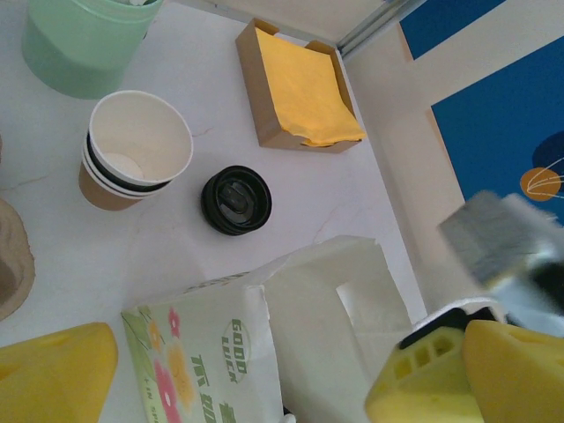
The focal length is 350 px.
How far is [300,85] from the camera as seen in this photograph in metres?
0.62

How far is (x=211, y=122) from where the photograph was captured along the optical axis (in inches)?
20.43

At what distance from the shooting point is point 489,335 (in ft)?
0.27

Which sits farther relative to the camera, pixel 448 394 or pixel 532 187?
pixel 532 187

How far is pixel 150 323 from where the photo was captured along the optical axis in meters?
0.30

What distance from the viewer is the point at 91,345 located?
84 mm

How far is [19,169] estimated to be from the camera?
0.35 m

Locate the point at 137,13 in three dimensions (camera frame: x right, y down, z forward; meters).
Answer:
(-0.132, -0.179, 0.312)

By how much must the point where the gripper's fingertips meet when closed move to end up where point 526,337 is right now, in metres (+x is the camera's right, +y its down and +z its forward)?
(0.055, -0.006, -0.014)

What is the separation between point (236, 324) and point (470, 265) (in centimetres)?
11.9

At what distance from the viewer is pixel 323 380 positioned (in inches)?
12.38

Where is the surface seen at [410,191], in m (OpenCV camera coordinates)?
(0.298, -0.045, 0.808)

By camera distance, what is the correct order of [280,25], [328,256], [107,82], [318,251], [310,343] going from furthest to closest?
[280,25] > [107,82] > [310,343] > [328,256] > [318,251]

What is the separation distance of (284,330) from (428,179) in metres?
0.57

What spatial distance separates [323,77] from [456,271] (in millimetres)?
500

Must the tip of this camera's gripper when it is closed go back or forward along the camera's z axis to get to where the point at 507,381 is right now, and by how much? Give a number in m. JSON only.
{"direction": "back", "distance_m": 0.017}

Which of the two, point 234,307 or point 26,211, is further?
point 26,211

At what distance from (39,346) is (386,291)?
21.7cm

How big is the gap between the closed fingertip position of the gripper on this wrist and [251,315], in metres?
0.09

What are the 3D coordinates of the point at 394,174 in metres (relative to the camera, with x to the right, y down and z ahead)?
(0.269, -0.087, 0.832)

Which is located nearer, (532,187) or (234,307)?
(234,307)

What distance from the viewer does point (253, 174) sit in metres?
0.47

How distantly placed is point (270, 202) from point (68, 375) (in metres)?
0.41

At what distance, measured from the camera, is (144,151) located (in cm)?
37.6

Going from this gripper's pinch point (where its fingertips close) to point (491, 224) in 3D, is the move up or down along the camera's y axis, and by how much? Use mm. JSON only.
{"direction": "up", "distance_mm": 30}

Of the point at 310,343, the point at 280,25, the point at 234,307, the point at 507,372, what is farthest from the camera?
the point at 280,25

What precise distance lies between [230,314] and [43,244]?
0.852 ft
